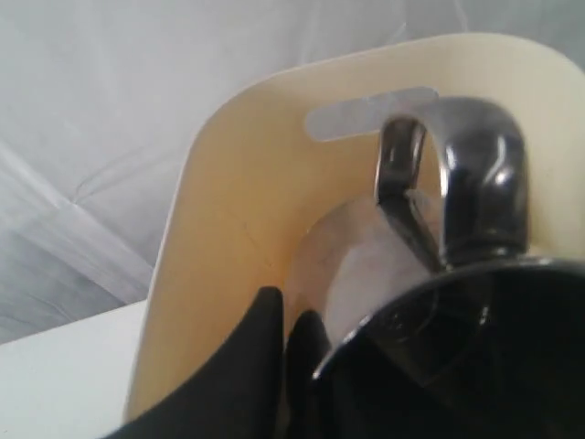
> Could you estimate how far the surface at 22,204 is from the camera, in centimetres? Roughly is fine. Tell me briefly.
Along the camera's viewing axis, the surface at 22,204 is 36 cm out.
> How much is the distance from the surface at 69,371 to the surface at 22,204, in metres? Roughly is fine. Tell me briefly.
The surface at 69,371 and the surface at 22,204 are 0.13 m apart.
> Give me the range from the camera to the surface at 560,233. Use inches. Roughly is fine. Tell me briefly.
The surface at 560,233 appears at a camera distance of 8 in.
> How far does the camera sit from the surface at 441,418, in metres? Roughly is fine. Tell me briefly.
The camera sees the surface at 441,418 at a depth of 0.07 m.
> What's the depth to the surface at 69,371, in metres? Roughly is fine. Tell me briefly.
The estimated depth of the surface at 69,371 from the camera is 0.33 m.
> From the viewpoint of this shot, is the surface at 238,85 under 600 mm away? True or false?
true
